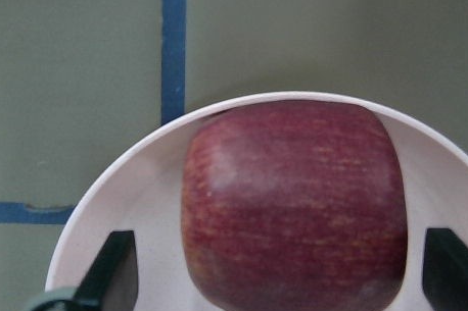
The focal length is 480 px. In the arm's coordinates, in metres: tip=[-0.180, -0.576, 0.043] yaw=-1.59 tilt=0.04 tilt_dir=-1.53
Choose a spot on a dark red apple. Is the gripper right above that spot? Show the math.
Dark red apple: at (293, 211)
Where the gripper would land: (278, 243)
Gap right in the picture ≈ 0.001 m
Gap up in the picture ≈ 0.023 m
Picture right, in the arm's axes = (cos(yaw), sin(yaw)) = (cos(-1.59), sin(-1.59)) = (-0.019, -1.000)
Picture up, in the arm's axes = (-sin(yaw), cos(yaw)) = (1.000, -0.019)
Move = gap right * picture right + gap up * picture up = 0.001 * (-0.019, -1.000) + 0.023 * (1.000, -0.019) = (0.023, -0.001) m
Target = tip + move = (-0.180, -0.576) + (0.023, -0.001) = (-0.157, -0.577) m
Length of the move = sqrt(0.023^2 + (-0.001)^2) = 0.023 m
Lined up (within 0.02 m)? 0.023 >= 0.02, so no
